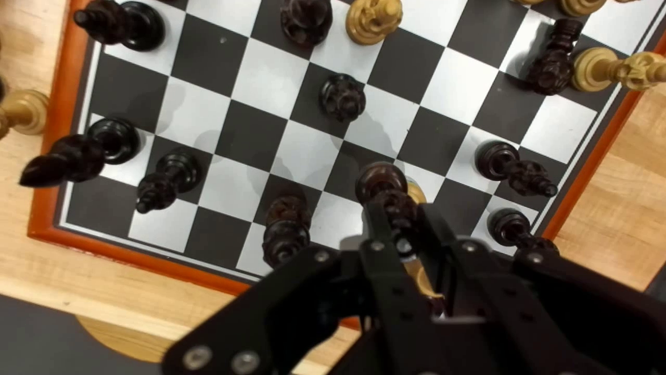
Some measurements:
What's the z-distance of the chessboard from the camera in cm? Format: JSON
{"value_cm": 25.2}
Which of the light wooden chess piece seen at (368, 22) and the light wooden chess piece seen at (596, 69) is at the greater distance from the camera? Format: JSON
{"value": "light wooden chess piece seen at (596, 69)"}
